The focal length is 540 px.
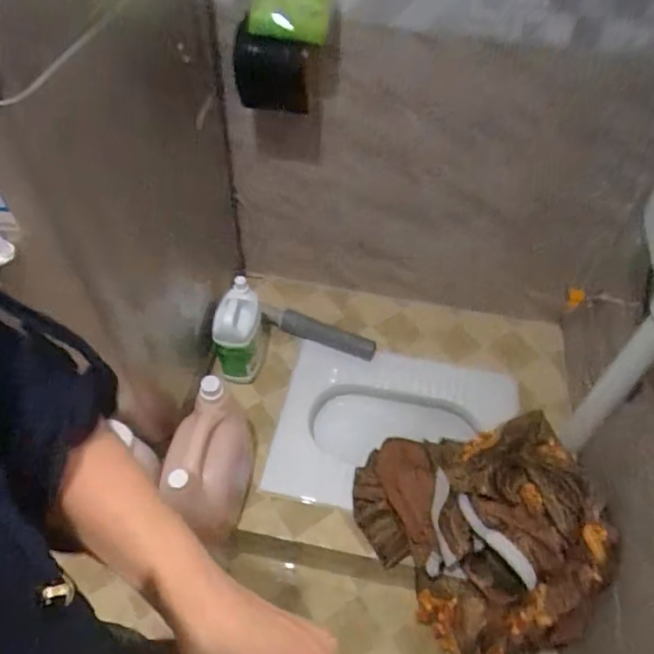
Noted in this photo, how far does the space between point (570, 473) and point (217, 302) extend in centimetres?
78.8

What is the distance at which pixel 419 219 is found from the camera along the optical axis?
1.320 meters

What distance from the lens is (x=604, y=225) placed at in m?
1.191

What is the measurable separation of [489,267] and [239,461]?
29.89 inches

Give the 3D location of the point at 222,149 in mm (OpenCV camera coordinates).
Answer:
(-188, -319, 979)

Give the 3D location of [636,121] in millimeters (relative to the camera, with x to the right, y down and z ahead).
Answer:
(587, -390, 1029)

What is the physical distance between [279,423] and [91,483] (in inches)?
41.42

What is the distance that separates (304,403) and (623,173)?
861 millimetres

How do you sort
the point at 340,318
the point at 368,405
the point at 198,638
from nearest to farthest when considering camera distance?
1. the point at 198,638
2. the point at 368,405
3. the point at 340,318

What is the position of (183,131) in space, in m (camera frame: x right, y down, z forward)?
(-0.248, -0.336, 0.936)

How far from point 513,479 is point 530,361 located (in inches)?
18.87

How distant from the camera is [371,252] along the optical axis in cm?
140.2

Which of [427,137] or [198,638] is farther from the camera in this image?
[427,137]

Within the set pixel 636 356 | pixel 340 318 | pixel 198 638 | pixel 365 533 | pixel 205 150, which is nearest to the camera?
pixel 198 638

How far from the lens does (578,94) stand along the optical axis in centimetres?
101.3

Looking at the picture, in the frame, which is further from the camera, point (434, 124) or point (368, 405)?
point (368, 405)

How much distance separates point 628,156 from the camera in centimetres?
108.5

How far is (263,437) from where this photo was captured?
1247mm

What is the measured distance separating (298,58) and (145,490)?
0.858 metres

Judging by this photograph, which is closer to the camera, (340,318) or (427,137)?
(427,137)

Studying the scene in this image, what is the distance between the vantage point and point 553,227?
4.082 ft

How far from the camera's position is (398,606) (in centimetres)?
119.8

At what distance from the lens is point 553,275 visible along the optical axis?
1304mm
